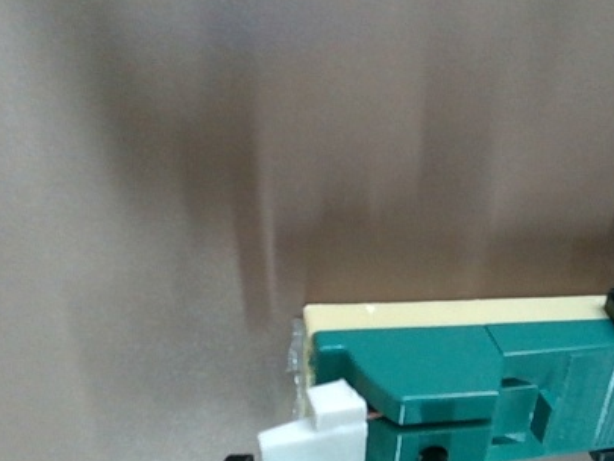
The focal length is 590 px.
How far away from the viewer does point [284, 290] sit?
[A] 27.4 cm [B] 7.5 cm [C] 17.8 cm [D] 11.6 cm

C

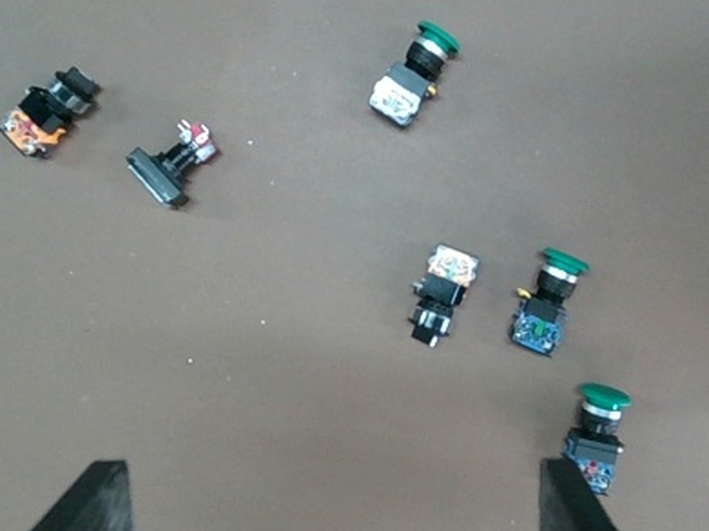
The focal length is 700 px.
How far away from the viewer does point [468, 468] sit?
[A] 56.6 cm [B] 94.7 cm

A

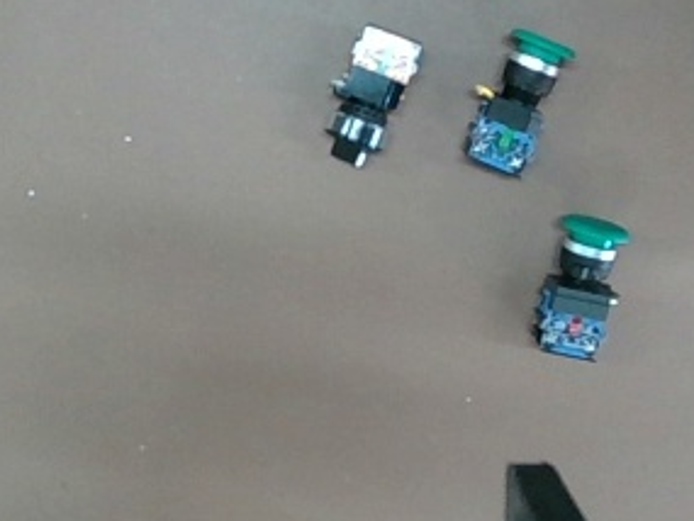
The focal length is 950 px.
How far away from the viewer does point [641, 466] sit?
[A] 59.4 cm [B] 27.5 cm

A

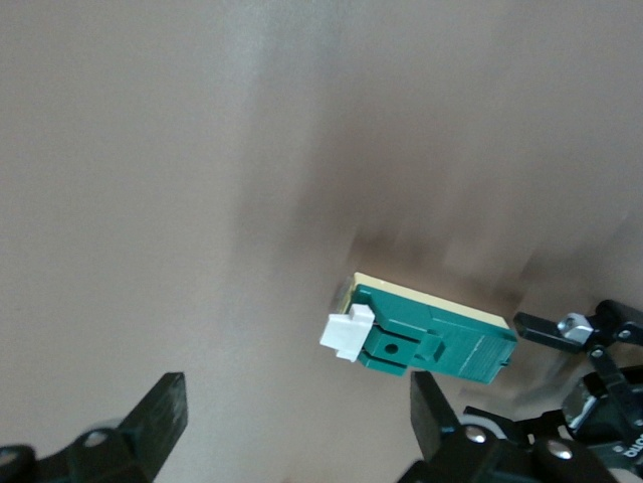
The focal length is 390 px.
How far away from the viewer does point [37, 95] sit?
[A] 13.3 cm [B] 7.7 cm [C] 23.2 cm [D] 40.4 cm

C

